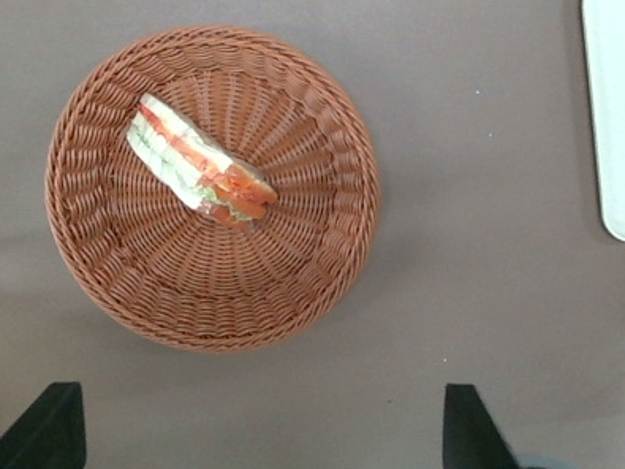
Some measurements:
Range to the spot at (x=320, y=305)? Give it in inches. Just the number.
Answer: 22.3
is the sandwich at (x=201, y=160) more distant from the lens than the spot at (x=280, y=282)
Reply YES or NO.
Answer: NO.
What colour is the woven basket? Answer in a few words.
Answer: Reddish brown
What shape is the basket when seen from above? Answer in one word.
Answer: Round
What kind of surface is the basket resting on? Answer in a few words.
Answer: A plain grey surface
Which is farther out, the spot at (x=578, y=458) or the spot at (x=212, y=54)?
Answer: spot at (x=578, y=458)
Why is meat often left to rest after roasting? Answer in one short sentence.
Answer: Resting helps the meat keep its juices when it is cut.
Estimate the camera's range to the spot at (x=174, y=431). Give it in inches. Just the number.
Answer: 26.1
